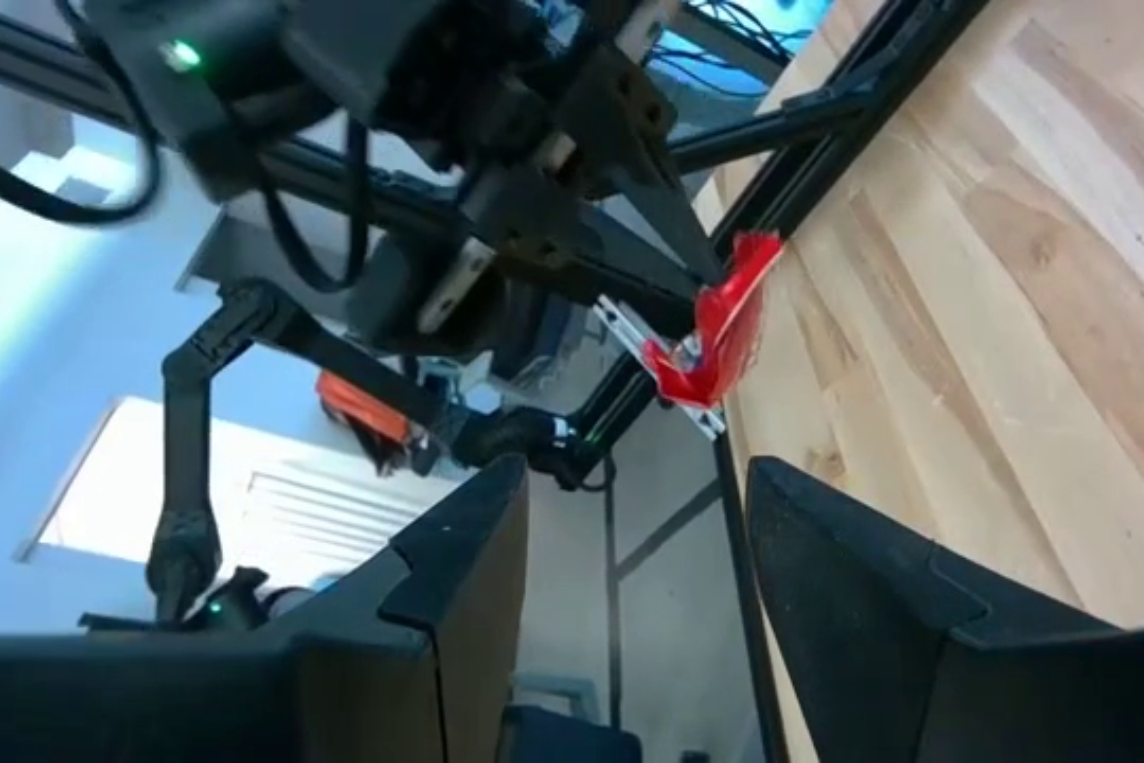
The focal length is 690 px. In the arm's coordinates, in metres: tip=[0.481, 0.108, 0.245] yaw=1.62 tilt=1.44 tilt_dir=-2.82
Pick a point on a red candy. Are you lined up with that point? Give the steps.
Red candy: pixel (721, 329)
Spot straight below the gripper: right of the image
Gap right in the image: about -0.009 m
Gap up in the image: about 0.081 m
Image right, in the arm's axes = (cos(yaw), sin(yaw)) = (cos(1.62), sin(1.62)) = (-0.049, 0.999)
Image up, in the arm's axes = (-sin(yaw), cos(yaw)) = (-0.999, -0.049)
Move = gap right * image right + gap up * image up = -0.009 * (-0.049, 0.999) + 0.081 * (-0.999, -0.049) = (-0.080, -0.013) m
Target = tip + move = (0.481, 0.108) + (-0.080, -0.013) = (0.401, 0.095) m
Distance to move = sqrt((-0.080)^2 + (-0.013)^2) = 0.081 m
Lined up (within 0.02 m)? 0.081 >= 0.02, so no
